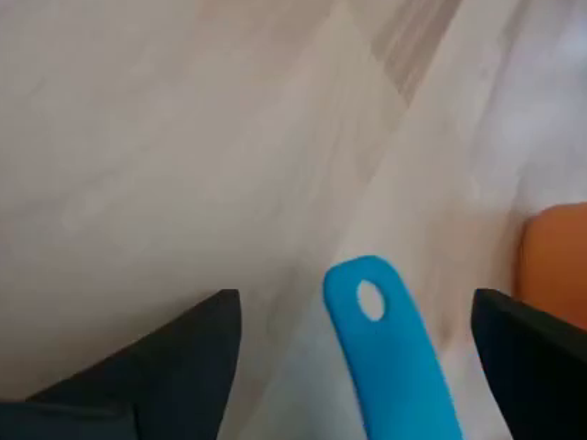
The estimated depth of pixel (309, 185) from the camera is 126 mm.
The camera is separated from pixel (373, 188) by 145 mm.
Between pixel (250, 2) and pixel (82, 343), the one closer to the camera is pixel (82, 343).
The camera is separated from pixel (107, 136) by 89 mm.
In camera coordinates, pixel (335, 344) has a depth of 130 mm.
